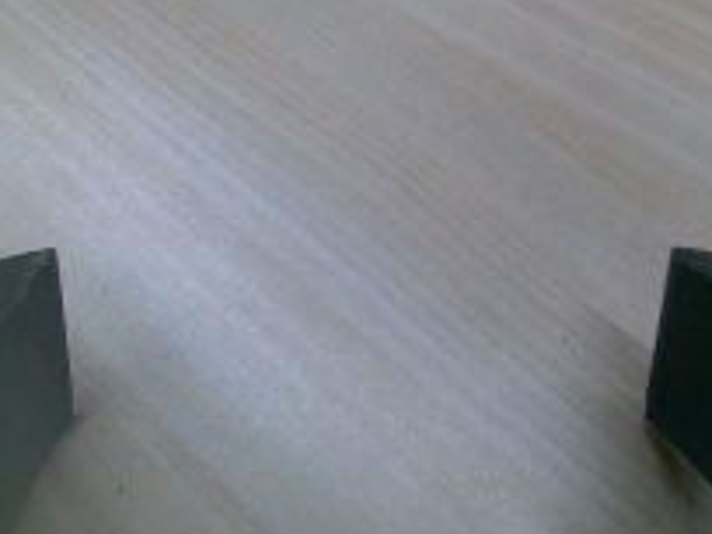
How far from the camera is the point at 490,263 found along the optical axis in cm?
11.7

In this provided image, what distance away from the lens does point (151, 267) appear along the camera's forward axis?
112 mm

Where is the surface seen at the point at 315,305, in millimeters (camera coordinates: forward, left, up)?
(111, 6, -6)

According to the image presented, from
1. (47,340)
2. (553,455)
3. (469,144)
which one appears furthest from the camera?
(469,144)

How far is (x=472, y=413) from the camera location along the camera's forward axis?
106 millimetres

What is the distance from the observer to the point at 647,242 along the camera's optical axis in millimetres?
120

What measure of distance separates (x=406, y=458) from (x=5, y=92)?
9.0 cm

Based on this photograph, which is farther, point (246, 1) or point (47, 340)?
point (246, 1)

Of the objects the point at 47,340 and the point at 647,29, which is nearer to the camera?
the point at 47,340

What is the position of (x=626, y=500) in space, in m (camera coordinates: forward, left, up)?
(0.102, -0.035, -0.030)

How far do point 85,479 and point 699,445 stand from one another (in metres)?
0.074

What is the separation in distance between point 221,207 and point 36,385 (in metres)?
0.047

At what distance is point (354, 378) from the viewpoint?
107mm

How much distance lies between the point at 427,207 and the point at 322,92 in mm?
28

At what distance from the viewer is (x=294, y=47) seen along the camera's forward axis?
0.134m

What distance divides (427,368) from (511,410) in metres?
0.013

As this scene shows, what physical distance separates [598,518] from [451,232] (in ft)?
0.147

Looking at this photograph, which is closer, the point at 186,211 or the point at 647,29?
the point at 186,211

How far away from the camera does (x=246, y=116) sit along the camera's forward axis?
0.126 m

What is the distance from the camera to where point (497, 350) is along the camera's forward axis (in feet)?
0.362

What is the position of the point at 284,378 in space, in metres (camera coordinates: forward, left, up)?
(0.106, 0.010, -0.016)

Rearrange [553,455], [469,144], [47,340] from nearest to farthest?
[47,340] → [553,455] → [469,144]

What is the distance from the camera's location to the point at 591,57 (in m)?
0.137
